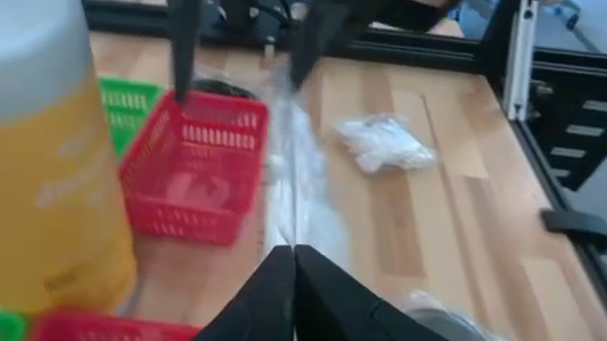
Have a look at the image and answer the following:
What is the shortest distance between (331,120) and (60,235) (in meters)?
0.363

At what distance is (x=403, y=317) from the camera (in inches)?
2.74

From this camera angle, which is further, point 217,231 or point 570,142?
point 570,142

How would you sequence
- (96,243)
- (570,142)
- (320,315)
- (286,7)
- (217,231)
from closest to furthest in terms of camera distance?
(320,315) < (96,243) < (217,231) < (286,7) < (570,142)

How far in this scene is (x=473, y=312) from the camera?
0.347 meters

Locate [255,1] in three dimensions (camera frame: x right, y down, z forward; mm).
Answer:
(-69, -239, 615)

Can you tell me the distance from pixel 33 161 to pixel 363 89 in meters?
0.465

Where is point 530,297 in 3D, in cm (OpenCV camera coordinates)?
(18.5, 10.5, 36.6)

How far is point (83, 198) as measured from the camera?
214mm

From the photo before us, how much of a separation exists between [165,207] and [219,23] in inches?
15.35

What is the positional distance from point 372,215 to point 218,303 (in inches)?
6.68

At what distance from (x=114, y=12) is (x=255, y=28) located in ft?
0.753

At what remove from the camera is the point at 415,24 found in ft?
0.740

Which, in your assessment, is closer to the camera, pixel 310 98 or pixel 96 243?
pixel 96 243

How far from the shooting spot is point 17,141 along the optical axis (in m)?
0.170

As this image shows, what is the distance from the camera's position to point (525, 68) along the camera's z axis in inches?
22.95

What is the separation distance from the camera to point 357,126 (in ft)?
1.558

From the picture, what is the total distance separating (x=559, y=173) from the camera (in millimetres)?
746

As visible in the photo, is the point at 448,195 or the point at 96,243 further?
the point at 448,195

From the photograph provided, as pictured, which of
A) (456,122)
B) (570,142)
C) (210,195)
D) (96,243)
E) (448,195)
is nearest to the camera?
(96,243)

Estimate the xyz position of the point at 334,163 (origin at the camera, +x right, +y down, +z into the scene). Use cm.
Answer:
(3.1, -0.7, 46.4)

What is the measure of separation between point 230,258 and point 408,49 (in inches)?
17.44

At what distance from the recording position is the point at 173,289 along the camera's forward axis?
0.325 meters
